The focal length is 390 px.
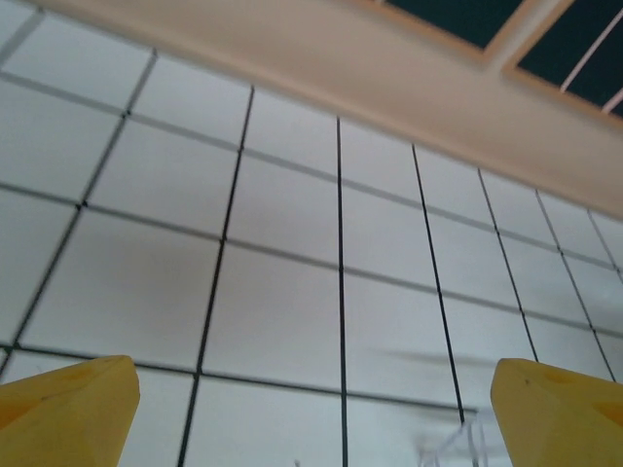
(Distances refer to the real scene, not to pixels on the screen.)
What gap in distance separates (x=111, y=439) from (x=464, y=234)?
39.2 cm

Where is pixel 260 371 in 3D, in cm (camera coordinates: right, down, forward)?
(-3.2, 8.8, 25.1)

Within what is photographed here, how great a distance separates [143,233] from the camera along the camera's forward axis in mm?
272

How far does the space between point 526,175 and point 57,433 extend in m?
0.593

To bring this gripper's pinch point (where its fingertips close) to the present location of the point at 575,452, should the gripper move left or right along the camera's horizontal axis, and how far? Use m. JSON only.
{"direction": "right", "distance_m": 0.045}

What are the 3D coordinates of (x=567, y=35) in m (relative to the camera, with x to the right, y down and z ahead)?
(0.269, -0.210, 0.399)

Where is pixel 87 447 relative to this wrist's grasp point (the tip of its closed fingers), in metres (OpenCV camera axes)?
(-0.045, 0.007, -0.019)

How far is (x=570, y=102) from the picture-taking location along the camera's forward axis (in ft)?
1.502

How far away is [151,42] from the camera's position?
0.388 meters

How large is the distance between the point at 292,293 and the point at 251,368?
0.213 feet

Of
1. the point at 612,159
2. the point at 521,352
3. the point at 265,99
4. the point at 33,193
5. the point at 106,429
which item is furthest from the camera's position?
the point at 612,159

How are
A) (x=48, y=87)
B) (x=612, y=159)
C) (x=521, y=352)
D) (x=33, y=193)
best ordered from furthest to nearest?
(x=612, y=159) > (x=521, y=352) > (x=48, y=87) > (x=33, y=193)

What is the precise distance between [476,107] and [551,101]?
0.088 m

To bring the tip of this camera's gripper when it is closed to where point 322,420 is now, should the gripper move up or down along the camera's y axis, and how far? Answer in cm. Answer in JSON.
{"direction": "down", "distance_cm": 8.6}

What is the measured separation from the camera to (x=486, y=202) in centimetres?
46.3

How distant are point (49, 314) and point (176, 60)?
279 mm

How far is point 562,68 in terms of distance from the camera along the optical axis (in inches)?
16.79

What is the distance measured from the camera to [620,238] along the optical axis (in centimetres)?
54.6

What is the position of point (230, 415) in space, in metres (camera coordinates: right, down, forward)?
(-0.048, 0.108, 0.230)

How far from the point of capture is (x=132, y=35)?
38.3 centimetres

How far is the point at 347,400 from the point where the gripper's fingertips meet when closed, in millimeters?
188

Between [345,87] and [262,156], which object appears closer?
[262,156]

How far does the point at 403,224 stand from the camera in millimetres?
384

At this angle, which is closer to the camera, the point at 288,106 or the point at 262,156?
the point at 262,156

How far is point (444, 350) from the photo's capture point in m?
0.317

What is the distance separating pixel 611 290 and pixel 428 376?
0.325 m

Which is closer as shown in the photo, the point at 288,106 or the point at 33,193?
the point at 33,193
